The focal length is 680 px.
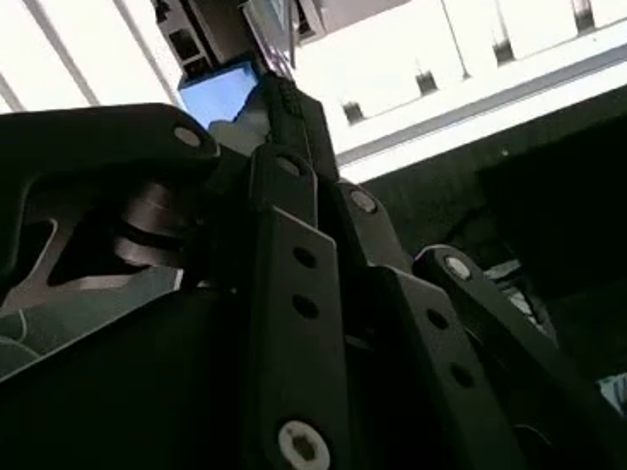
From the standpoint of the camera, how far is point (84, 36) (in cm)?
31.8

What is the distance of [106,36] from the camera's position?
1.046 ft

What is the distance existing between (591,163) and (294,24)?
3.761 feet

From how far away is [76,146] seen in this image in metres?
0.094

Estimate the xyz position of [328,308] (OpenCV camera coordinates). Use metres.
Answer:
(0.002, 0.009, 0.088)

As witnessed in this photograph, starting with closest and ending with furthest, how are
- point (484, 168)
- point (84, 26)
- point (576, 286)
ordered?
point (84, 26) < point (576, 286) < point (484, 168)

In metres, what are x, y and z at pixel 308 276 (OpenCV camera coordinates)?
(-0.001, 0.005, 0.091)

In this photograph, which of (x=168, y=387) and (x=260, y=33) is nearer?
(x=168, y=387)

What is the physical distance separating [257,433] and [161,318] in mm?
21

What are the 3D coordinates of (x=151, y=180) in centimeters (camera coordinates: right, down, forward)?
(-2.5, -0.8, 10.3)

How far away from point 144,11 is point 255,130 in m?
0.202

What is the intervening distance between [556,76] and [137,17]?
213mm

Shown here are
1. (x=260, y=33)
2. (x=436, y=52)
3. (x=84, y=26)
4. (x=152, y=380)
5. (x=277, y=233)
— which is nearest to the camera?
(x=152, y=380)

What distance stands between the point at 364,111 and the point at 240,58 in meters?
0.192

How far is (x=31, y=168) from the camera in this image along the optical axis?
0.283ft

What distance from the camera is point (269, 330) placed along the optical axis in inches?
3.09

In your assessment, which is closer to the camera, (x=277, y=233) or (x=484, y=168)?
(x=277, y=233)

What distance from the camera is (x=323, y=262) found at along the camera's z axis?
96 millimetres

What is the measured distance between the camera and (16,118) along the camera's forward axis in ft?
0.302

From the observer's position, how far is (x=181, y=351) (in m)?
0.078

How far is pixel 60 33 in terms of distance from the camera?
12.43 inches

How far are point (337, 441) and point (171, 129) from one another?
0.061 metres

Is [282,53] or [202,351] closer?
[202,351]
